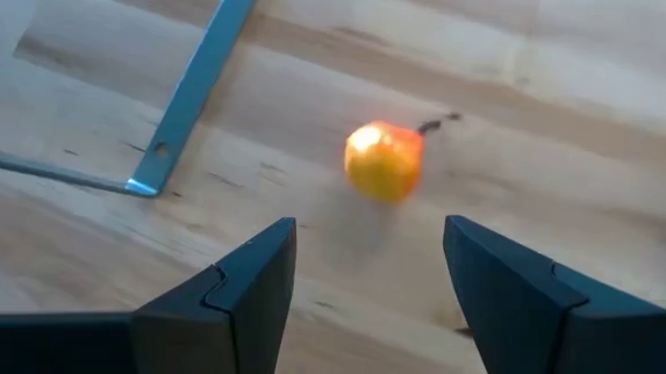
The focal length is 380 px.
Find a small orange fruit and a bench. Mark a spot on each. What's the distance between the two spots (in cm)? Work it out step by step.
Small orange fruit: at (385, 162), depth: about 13.4 cm
Bench: at (566, 60), depth: about 16.4 cm
Gap in the image plane: about 9.4 cm
Depth gap = 16.4 - 13.4 = 3.0 cm
Total distance = sqrt(gap in the image plane^2 + depth gap^2) = sqrt(9.4^2 + 3.0^2) = 9.9 cm
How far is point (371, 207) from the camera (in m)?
0.153
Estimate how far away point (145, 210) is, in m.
0.157
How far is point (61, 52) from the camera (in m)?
0.175
